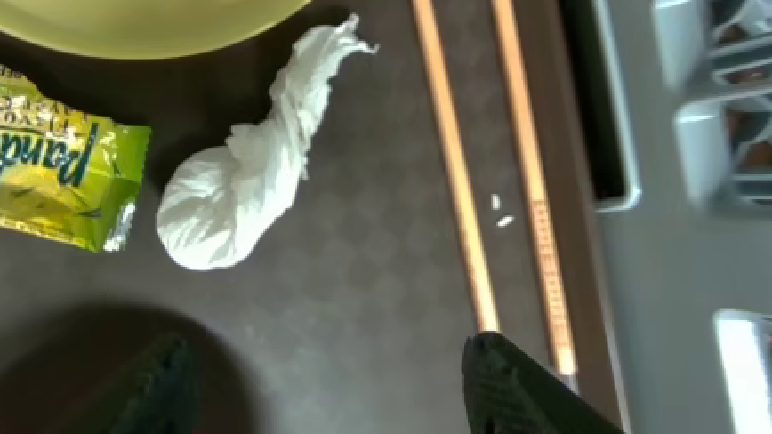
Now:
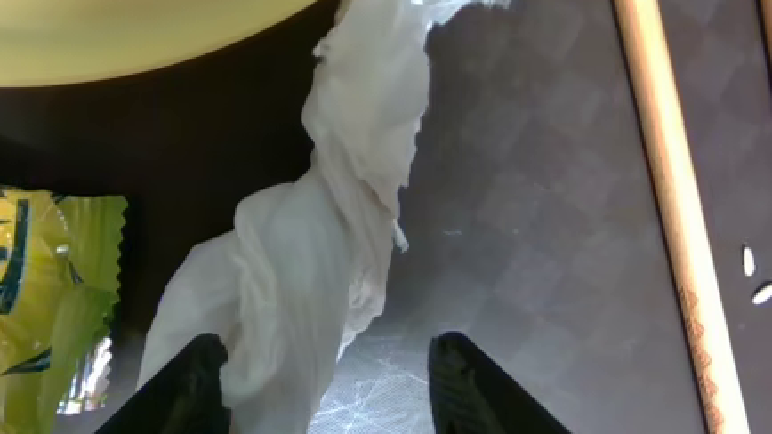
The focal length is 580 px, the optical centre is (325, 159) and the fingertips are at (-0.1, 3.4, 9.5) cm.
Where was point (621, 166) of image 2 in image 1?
[424, 141]
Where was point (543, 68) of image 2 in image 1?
[383, 84]
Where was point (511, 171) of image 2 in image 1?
[363, 139]
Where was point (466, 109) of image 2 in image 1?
[342, 103]
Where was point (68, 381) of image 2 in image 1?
[110, 225]
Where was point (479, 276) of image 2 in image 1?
[343, 196]
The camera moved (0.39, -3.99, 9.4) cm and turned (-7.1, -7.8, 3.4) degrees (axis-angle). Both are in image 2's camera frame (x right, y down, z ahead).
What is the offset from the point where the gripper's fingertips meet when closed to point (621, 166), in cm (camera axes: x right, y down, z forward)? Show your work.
Same point in image 1: (424, 141)
Lens distortion: small
With the camera's turn undone = (424, 141) rotated by (7.1, 7.8, -3.4) degrees = (506, 58)
Disparity in x = 506 − 621 = -115 px
Pixels from centre = 506 − 325 = 181 px
Depth = (focal length × move right − pixels from centre × move ahead) / disparity = (580 × 0.39 − 181 × 9.4) / (-115) = (226.2 − 1701.4) / (-115) = -1475.2 / (-115) = 12.8 cm
Right of the camera = (x − centre x) × depth / focal length = (621 − 325) × 12.8 / 580 = 6.5 cm
Down from the camera = (y − centre y) × depth / focal length = (166 − 159) × 12.8 / 580 = 0.2 cm
Offset = (right, down, depth) − fingertips = (6.5, 0.2, 12.8) − (-0.1, 3.4, 9.5) = (6.6, -3.2, 3.3) cm
Is that point where the fingertips would close? no
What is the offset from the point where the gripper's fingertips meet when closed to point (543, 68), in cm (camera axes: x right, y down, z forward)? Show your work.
Same point in image 1: (383, 84)
Lens distortion: small
With the camera's turn undone = (383, 84) rotated by (7.1, 7.8, -3.4) degrees = (460, 1)
Disparity in x = 460 − 543 = -83 px
Pixels from centre = 460 − 325 = 135 px
Depth = (focal length × move right − pixels from centre × move ahead) / disparity = (580 × 0.39 − 135 × 9.4) / (-83) = (226.2 − 1269) / (-83) = -1042.8 / (-83) = 12.6 cm
Right of the camera = (x − centre x) × depth / focal length = (543 − 325) × 12.6 / 580 = 4.7 cm
Down from the camera = (y − centre y) × depth / focal length = (68 − 159) × 12.6 / 580 = -2.0 cm
Offset = (right, down, depth) − fingertips = (4.7, -2.0, 12.6) − (-0.1, 3.4, 9.5) = (4.8, -5.4, 3.1) cm
Is that point where the fingertips would close? no
